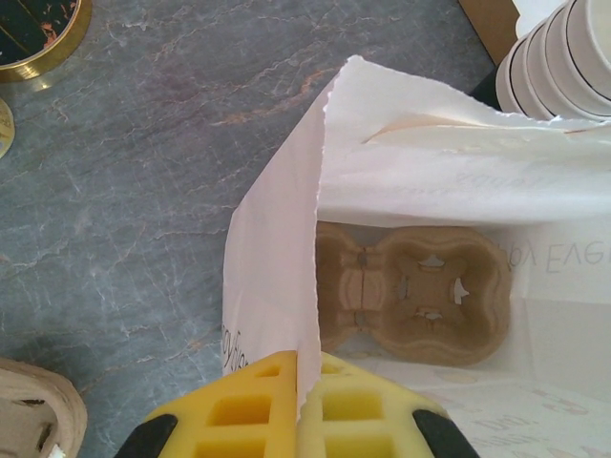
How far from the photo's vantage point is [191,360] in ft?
1.07

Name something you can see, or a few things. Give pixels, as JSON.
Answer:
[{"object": "carrier", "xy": [410, 291]}]

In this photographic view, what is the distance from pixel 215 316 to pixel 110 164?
6.47 inches

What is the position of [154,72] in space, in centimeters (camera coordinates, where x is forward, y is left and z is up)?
(34.8, 13.7, 14.6)

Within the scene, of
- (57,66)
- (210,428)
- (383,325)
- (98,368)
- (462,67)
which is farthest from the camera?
(462,67)

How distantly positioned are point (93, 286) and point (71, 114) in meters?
0.15

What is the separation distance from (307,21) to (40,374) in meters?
0.38

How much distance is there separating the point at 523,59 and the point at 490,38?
157 mm

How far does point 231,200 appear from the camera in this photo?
34.5 centimetres

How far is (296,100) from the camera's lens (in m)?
0.37

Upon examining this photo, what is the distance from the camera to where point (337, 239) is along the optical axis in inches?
9.26

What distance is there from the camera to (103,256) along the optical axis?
1.062ft

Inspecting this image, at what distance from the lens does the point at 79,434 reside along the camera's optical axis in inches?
10.22

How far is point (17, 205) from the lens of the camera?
0.32m

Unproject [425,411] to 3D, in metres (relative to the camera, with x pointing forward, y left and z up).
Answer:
(0.061, -0.021, -0.030)

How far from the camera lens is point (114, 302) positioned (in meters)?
0.32

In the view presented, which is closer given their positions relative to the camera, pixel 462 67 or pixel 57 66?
pixel 57 66

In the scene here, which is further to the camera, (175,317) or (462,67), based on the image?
(462,67)
